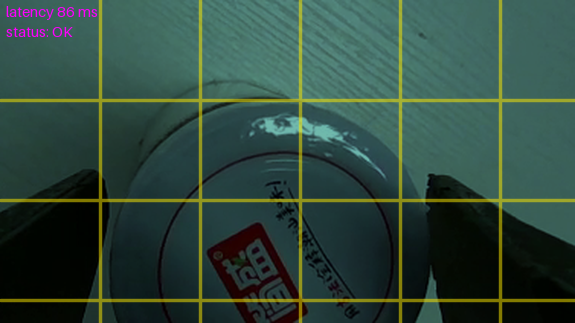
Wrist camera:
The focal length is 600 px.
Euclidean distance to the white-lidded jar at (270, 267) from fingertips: 1.7 in
